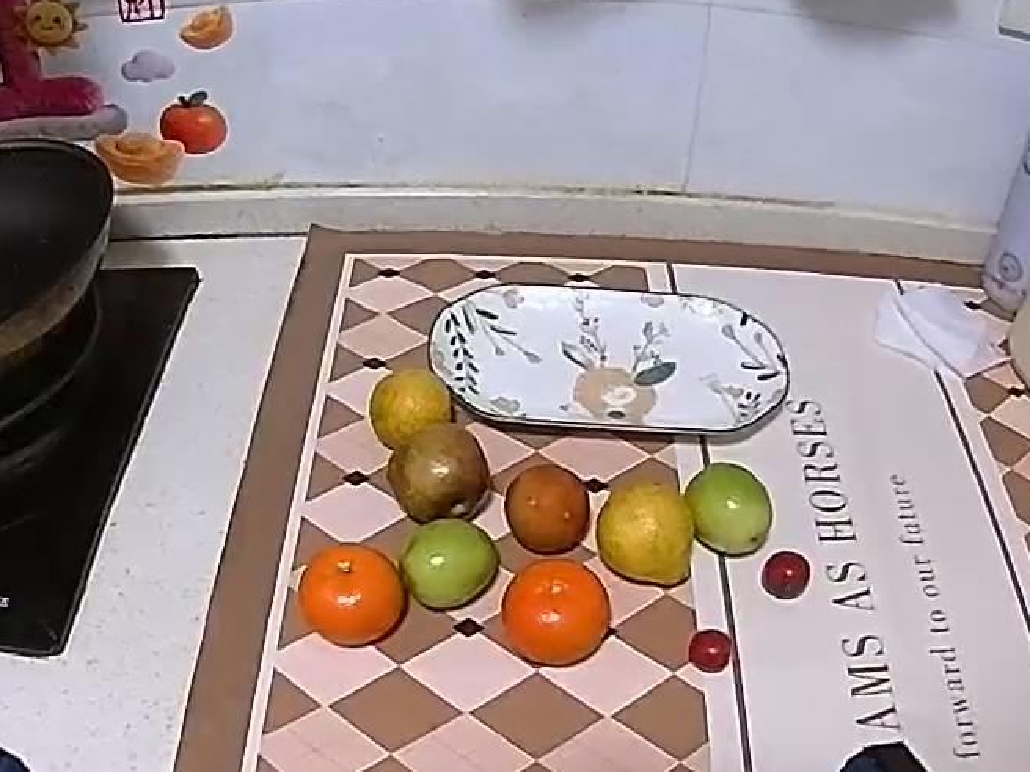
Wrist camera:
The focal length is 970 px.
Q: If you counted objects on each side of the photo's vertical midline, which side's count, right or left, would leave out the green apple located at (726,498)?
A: left
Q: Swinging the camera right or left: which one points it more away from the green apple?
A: left
